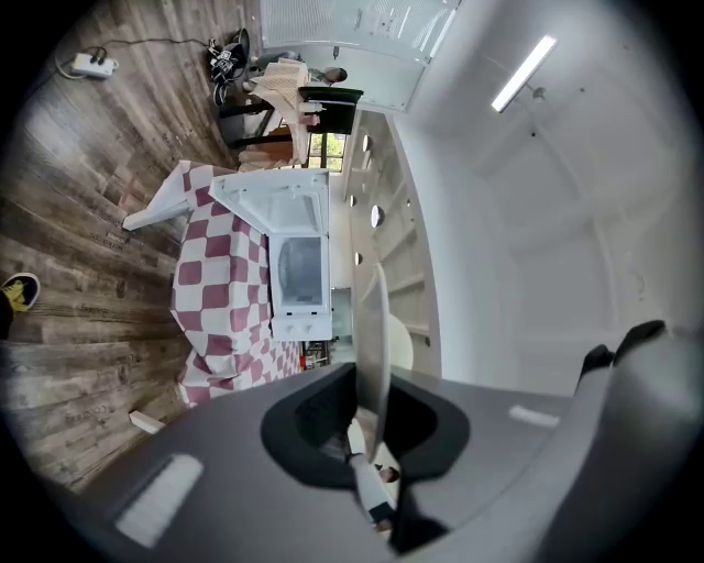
Query: hey which is further back, pixel column 365, row 331 or pixel column 267, row 141
A: pixel column 365, row 331
B: pixel column 267, row 141
Result: B: pixel column 267, row 141
Query: How far does the camera sit from pixel column 355, row 187?
A: 8.49 m
B: 13.37 m
C: 5.39 m
Result: C: 5.39 m
Query: Could you work out the distance between pixel column 486, row 308 and pixel column 267, row 141?
A: 13.06 m
B: 6.65 m
C: 3.39 m
Result: C: 3.39 m
Query: Note to self: check how much farther pixel column 363, row 234 is from the camera than pixel column 450, row 342.
A: 20.04 m
B: 7.07 m
C: 4.20 m
D: 11.90 m
Result: C: 4.20 m
